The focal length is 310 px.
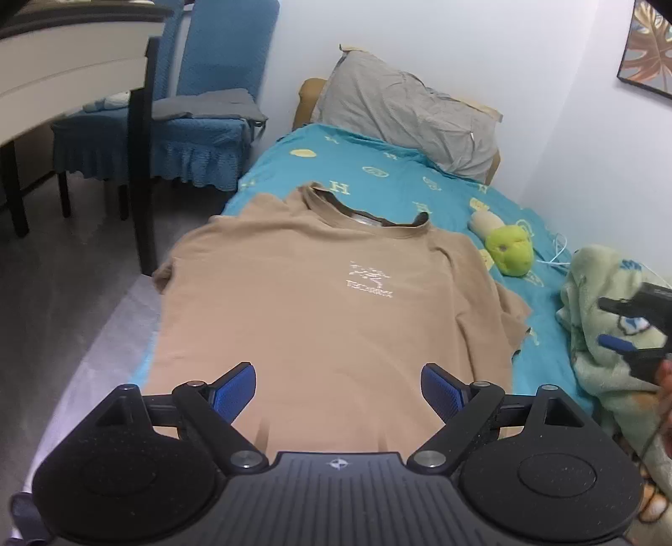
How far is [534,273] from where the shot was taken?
2.378ft

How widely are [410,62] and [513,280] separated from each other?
96.1 centimetres

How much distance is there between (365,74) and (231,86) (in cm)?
56.5

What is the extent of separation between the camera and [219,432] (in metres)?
0.07

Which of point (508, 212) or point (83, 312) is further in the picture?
point (508, 212)

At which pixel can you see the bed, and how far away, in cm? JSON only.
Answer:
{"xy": [391, 168], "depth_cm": 94.1}

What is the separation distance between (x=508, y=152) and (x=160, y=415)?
1.55 meters

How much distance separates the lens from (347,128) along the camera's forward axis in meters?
0.99

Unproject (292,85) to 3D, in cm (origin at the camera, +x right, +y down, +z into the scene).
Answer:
(-19.6, -85.7, 108.5)

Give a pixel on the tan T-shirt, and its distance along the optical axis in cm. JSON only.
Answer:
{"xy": [324, 311], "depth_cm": 38.5}

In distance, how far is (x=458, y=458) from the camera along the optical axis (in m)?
0.06

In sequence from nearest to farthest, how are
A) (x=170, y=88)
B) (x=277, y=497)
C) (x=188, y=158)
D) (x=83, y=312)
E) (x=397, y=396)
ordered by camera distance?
1. (x=277, y=497)
2. (x=397, y=396)
3. (x=83, y=312)
4. (x=188, y=158)
5. (x=170, y=88)

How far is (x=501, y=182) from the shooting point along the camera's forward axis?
1291 millimetres

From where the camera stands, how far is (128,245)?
38.95 inches

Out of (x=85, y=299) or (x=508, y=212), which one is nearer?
(x=85, y=299)

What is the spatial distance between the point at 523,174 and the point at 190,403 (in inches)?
63.66

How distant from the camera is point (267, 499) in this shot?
0.05m

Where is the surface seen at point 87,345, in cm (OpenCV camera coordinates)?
(-72.9, 15.6, 67.6)

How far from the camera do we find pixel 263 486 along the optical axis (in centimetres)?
5.0
